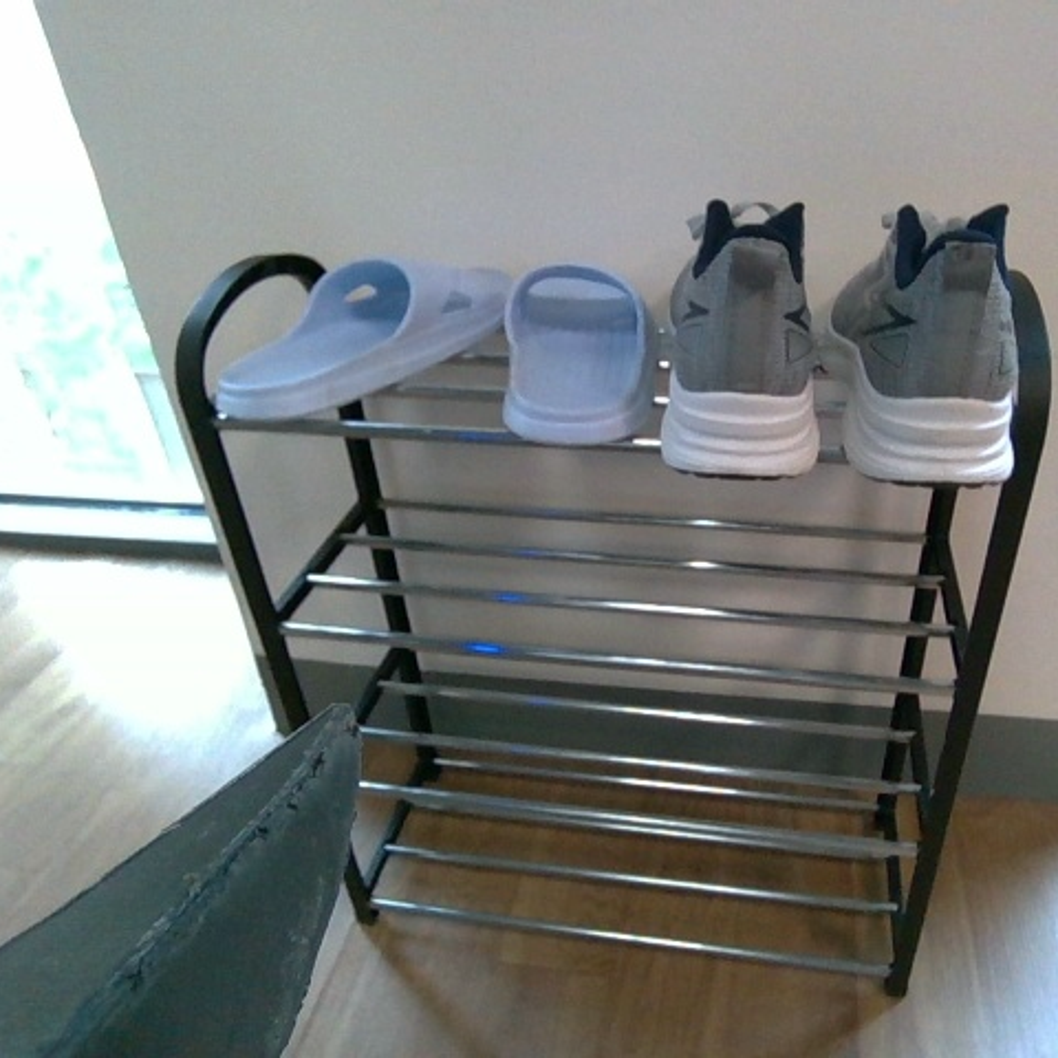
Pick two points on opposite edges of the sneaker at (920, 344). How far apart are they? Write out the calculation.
Physical size ~ 13.3 cm
Opposite edges: (920, 214), (920, 481)
Size in pixels = 481 - 214 = 267 px
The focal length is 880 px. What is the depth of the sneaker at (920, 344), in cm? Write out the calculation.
Depth = focal length * physical size / size in pixels = 880 * 13.3 / 267 = 43.8 cm
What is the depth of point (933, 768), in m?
0.783
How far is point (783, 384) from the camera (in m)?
0.445
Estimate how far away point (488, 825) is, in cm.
90.7
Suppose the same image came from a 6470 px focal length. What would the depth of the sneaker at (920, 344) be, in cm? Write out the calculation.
Depth = focal length * physical size / size in pixels = 6470 * 13.3 / 267 = 322.3 cm
